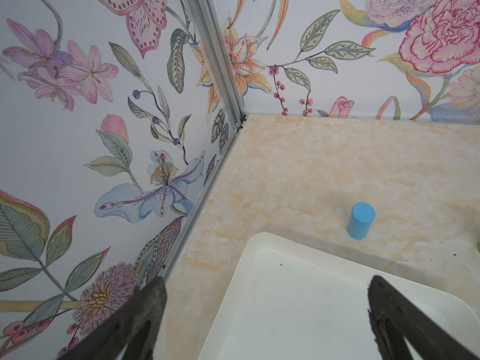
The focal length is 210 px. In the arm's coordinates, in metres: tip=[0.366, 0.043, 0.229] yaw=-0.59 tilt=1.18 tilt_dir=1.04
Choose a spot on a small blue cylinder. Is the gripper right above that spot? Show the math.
Small blue cylinder: at (362, 212)
Where the gripper would land: (295, 333)
Error right in the picture: about 0.105 m
Error up in the picture: about 0.121 m
Picture right, in the arm's axes = (cos(yaw), sin(yaw)) = (cos(-0.59), sin(-0.59)) = (0.831, -0.556)
Picture up, in the arm's axes = (-sin(yaw), cos(yaw)) = (0.556, 0.831)
Move = error right * picture right + error up * picture up = 0.105 * (0.831, -0.556) + 0.121 * (0.556, 0.831) = (0.155, 0.042) m
New position = tip + move = (0.366, 0.043) + (0.155, 0.042) = (0.521, 0.085) m
Distance to move = sqrt(0.155^2 + 0.042^2) = 0.161 m
Lined up (within 0.02 m)? 0.161 >= 0.02, so no
